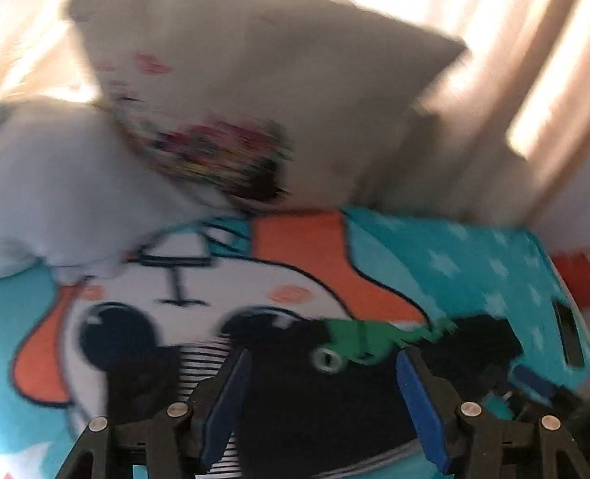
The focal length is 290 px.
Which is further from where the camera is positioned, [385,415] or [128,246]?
[128,246]

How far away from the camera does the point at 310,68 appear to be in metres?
0.21

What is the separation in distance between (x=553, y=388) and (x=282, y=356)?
0.27 meters

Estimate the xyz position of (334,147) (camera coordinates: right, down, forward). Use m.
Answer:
(0.039, -0.096, 0.286)

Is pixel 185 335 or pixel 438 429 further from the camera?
pixel 185 335

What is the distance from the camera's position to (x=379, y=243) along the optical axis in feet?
1.37

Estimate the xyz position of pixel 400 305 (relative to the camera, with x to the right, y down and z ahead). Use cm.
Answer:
(13.6, 8.4, 35.1)

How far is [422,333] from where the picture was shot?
309 mm

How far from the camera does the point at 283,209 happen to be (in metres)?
0.39

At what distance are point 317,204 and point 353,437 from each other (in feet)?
0.94

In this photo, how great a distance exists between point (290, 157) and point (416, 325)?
0.25 meters

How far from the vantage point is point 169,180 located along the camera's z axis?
0.32 meters

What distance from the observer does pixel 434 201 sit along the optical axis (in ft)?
1.60

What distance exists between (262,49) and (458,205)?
47.3 cm

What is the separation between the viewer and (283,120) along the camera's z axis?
0.24m

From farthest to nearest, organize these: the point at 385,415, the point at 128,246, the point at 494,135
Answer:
the point at 494,135, the point at 128,246, the point at 385,415

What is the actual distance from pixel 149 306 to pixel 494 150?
0.56 meters

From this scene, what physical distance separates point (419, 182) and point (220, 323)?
378 mm

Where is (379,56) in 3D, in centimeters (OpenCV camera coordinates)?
(6.5, -15.7, 20.1)

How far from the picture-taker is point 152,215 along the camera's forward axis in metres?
0.31

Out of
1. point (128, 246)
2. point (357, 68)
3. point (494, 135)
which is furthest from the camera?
point (494, 135)

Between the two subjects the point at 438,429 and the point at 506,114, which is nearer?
the point at 438,429

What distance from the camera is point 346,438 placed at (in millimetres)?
215
